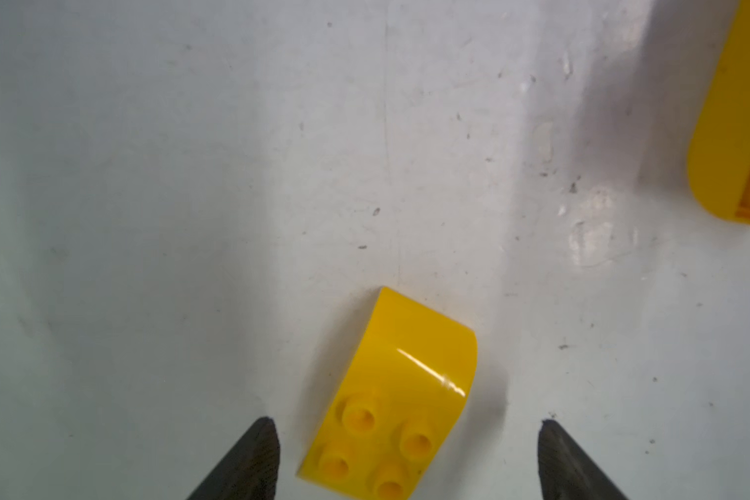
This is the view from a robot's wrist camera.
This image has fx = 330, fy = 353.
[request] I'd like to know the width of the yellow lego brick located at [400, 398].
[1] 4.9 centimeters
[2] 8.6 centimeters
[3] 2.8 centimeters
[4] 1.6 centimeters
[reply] 3
